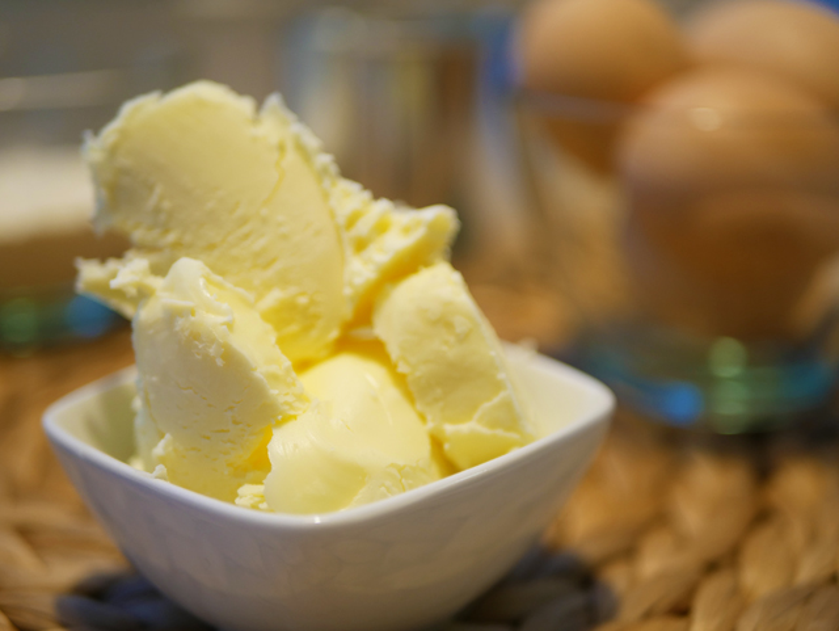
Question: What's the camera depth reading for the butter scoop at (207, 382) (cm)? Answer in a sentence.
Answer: The camera is separated from the butter scoop at (207, 382) by 21 centimetres.

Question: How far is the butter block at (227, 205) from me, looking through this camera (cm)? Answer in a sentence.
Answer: Seen from the camera, the butter block at (227, 205) lies at a depth of 23 centimetres.

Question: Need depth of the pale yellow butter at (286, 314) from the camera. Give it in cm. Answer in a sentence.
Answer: The distance from the camera to the pale yellow butter at (286, 314) is 22 centimetres.

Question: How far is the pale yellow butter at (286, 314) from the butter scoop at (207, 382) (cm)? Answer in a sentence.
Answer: distance from the pale yellow butter at (286, 314) to the butter scoop at (207, 382) is roughly 2 centimetres

